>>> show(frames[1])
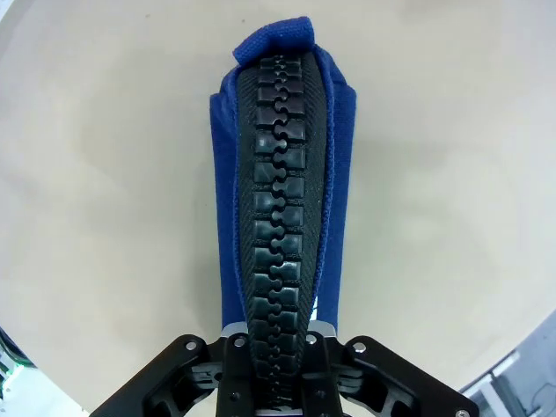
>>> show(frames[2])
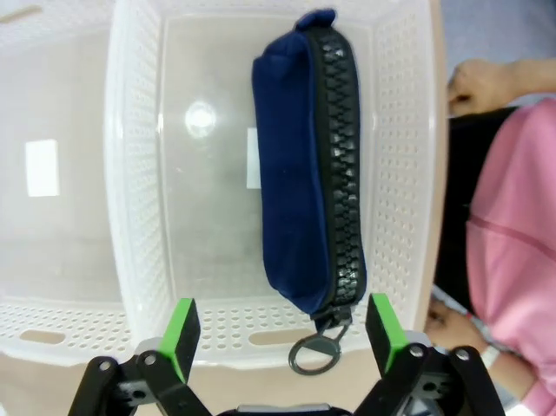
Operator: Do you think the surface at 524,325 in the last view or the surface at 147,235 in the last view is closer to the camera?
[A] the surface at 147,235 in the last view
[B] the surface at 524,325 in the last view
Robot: A
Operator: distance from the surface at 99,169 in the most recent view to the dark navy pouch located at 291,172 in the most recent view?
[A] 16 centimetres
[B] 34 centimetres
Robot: A
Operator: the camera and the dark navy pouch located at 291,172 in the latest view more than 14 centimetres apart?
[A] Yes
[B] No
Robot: A
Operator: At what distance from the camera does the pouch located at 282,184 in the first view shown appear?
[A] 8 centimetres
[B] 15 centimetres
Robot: A
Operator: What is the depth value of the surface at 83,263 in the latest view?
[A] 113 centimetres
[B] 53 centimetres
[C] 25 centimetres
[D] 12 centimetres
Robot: C
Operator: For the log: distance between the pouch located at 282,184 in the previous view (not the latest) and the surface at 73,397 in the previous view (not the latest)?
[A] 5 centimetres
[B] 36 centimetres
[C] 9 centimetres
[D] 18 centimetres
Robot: B
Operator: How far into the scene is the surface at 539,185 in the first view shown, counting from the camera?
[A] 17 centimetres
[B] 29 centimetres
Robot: A
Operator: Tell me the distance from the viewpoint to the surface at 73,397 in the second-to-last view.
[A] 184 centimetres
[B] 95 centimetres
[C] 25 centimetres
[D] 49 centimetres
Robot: C
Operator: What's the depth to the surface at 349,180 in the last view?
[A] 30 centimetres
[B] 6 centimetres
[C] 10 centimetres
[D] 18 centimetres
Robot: D
